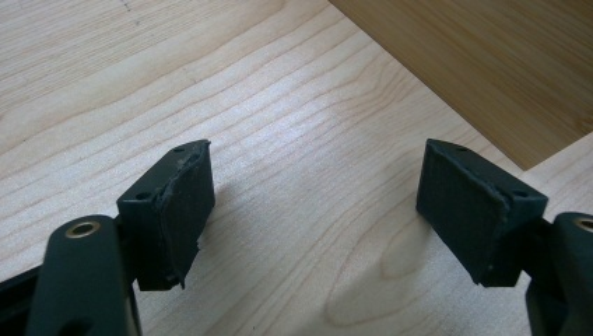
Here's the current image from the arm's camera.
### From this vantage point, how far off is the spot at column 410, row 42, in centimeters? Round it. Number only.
12

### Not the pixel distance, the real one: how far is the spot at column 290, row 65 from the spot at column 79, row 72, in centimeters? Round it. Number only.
9

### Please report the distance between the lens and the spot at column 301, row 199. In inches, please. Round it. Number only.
4

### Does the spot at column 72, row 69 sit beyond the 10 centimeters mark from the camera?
yes

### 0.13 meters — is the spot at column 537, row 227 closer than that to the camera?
yes

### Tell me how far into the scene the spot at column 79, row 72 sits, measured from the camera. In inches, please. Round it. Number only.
5

